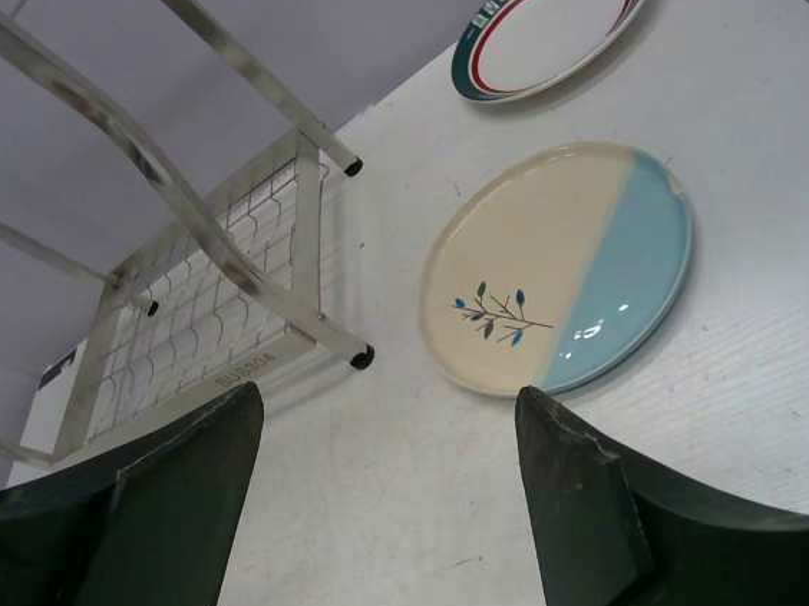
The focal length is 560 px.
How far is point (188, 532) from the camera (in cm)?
10.2
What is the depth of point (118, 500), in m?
0.078
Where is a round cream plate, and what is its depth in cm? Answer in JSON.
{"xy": [532, 36], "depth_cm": 53.1}
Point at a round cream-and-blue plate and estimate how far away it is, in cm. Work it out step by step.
Location: (558, 268)
Opposite edges: (442, 370), (669, 172)
Apparent span = √((669 - 442)² + (370 - 172)²) = 301 px
Physical span ≈ 20.2 cm
Depth = focal length × physical span / apparent span = 560 × 20.2 / 301 = 37.6 cm
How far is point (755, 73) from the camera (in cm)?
37.3
